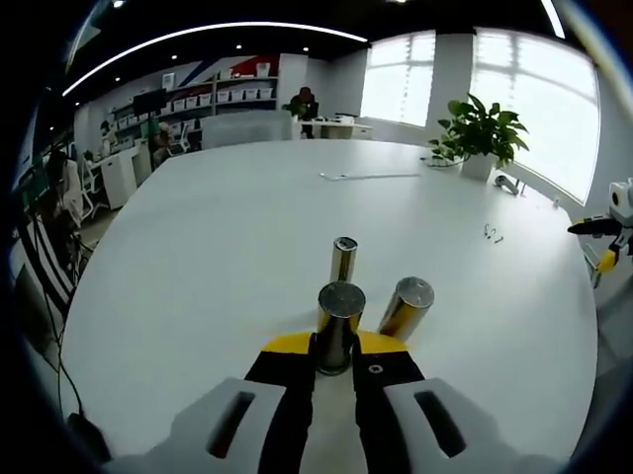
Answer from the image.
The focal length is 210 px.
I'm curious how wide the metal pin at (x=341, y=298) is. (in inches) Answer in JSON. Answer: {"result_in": 0.7}
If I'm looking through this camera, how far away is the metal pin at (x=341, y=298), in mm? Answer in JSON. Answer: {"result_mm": 87}
